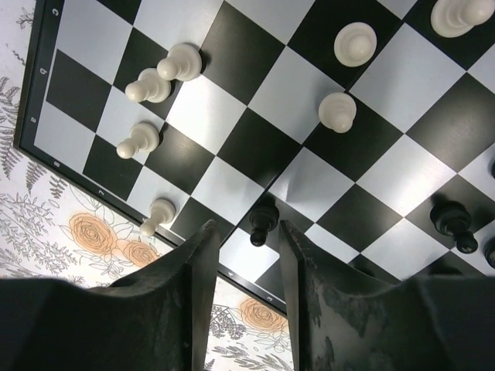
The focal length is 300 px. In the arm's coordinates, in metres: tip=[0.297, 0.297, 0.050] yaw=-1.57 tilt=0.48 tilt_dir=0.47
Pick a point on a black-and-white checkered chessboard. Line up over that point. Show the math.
Black-and-white checkered chessboard: pixel (244, 137)
Where the gripper would land: (255, 210)
Offset right in the image ≈ -0.005 m
Offset up in the image ≈ 0.039 m
Image right, in the arm's axes = (cos(yaw), sin(yaw)) = (cos(-1.57), sin(-1.57)) = (0.001, -1.000)
Image up, in the arm's axes = (-sin(yaw), cos(yaw)) = (1.000, 0.001)
Move = offset right × image right + offset up × image up = -0.005 × (0.001, -1.000) + 0.039 × (1.000, 0.001) = (0.039, 0.005) m
New position = tip + move = (0.297, 0.297) + (0.039, 0.005) = (0.336, 0.302) m
Distance to move = √(0.039² + 0.005²) = 0.039 m
Already lined up (within 0.02 m)? 0.039 ≥ 0.02, so no
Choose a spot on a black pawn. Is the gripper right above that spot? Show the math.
Black pawn: pixel (451, 218)
Where the gripper would land: (255, 210)
Offset right in the image ≈ 0.096 m
Offset up in the image ≈ 0.006 m (measured parallel to the ground, though from here the point appears below the landing spot)
Image right, in the arm's axes = (cos(yaw), sin(yaw)) = (cos(-1.57), sin(-1.57)) = (0.001, -1.000)
Image up, in the arm's axes = (-sin(yaw), cos(yaw)) = (1.000, 0.001)
Move = offset right × image right + offset up × image up = 0.096 × (0.001, -1.000) + 0.006 × (1.000, 0.001) = (0.006, -0.096) m
New position = tip + move = (0.297, 0.297) + (0.006, -0.096) = (0.303, 0.201) m
Distance to move = √(0.006² + (-0.096)²) = 0.096 m
Lined up (within 0.02 m)? 0.096 ≥ 0.02, so no
